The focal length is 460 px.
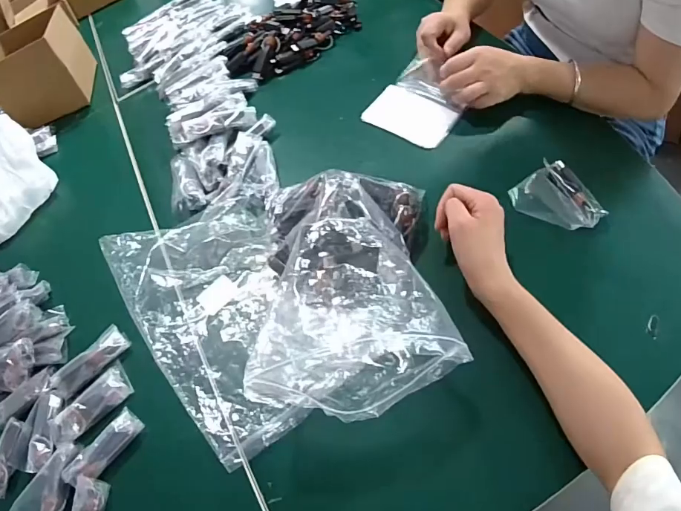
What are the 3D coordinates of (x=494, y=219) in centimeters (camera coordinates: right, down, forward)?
(14.5, -3.3, 40.7)

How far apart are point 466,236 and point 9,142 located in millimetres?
641

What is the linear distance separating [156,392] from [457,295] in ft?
1.014

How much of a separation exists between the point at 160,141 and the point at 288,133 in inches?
7.50

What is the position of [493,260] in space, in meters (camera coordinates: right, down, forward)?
(0.139, 0.004, 0.394)

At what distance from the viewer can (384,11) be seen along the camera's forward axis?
0.735 meters

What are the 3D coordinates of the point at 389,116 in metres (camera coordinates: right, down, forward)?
(0.068, -0.177, 0.570)

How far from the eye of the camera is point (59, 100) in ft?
2.132

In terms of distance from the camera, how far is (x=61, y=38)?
0.618 meters

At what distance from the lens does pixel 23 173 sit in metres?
0.541

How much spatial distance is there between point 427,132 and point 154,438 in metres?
0.463

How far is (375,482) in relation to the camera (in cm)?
36.0

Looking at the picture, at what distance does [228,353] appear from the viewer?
1.414 ft

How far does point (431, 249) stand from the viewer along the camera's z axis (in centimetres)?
47.2

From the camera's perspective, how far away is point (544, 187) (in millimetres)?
477

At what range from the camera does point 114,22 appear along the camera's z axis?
2.903 ft
